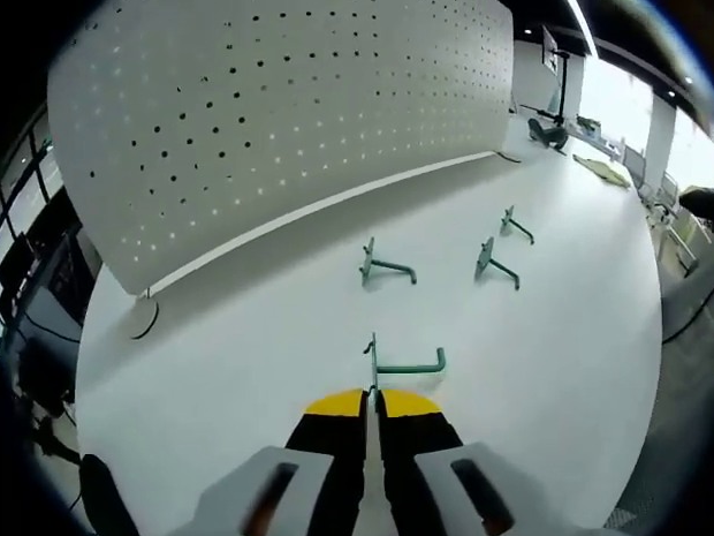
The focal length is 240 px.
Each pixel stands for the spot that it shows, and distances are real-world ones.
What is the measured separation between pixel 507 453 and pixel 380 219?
241mm

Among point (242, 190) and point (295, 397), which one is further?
point (242, 190)

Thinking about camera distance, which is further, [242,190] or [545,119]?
[545,119]

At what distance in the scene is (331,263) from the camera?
8.48 inches

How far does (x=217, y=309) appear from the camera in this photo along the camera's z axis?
18.6 centimetres

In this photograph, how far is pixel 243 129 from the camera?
0.597 ft

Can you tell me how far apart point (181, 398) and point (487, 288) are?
258mm

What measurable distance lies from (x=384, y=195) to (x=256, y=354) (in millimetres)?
234

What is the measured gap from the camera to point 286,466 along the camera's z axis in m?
0.05

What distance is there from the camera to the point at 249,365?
149 millimetres

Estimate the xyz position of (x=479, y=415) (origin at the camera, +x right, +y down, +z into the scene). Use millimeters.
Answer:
(72, 88, 112)

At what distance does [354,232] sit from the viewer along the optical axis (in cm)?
24.5

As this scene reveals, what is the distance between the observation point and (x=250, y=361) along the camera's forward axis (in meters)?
0.15

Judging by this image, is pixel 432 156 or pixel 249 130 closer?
pixel 249 130

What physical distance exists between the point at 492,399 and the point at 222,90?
0.31 metres

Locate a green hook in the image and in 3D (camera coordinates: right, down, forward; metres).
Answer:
(405, 369), at (0.028, 0.059, 0.131)

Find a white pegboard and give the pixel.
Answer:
[293,108]

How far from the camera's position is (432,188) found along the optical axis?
0.31m

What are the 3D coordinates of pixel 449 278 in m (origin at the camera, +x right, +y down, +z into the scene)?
(0.077, 0.008, 0.192)
